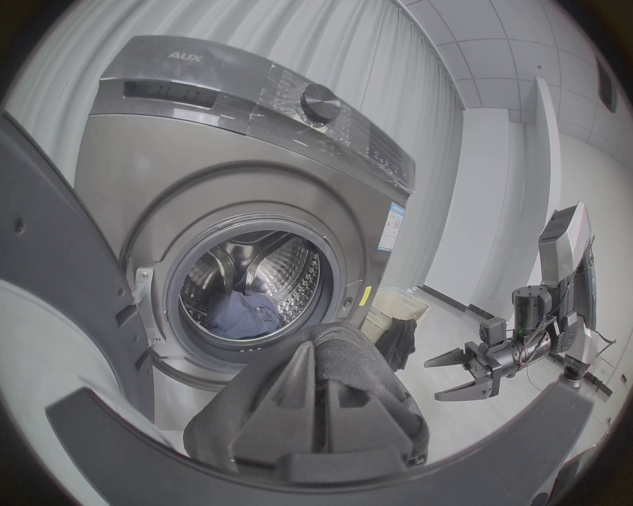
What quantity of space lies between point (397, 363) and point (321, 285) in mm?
473

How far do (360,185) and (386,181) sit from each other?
0.072 m

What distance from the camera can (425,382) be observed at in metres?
0.654

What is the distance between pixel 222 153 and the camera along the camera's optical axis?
164 mm

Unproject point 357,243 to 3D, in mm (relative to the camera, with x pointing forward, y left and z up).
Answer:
(340, -85, 19)

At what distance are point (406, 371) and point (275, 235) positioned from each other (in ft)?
3.072

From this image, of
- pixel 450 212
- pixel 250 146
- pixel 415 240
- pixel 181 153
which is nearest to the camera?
pixel 181 153

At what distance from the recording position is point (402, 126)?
1008mm

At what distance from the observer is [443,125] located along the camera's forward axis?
135.3 cm

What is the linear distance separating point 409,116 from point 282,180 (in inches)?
58.70

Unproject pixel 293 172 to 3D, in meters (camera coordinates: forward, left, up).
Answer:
(0.223, 0.031, 0.112)

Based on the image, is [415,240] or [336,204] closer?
[336,204]

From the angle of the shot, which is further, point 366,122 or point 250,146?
point 366,122

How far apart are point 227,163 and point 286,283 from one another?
51.9 centimetres

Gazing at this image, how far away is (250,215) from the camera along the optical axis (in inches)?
8.53

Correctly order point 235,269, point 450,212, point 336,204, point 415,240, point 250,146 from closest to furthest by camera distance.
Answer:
1. point 250,146
2. point 336,204
3. point 235,269
4. point 415,240
5. point 450,212

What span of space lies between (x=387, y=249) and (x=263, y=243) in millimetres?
364

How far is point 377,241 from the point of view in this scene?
0.359m

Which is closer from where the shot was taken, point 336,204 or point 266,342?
point 336,204

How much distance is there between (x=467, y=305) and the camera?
5.677ft

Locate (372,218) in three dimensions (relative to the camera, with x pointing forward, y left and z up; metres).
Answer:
(0.326, -0.112, 0.068)

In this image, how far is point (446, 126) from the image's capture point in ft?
4.582

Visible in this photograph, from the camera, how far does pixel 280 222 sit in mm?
237
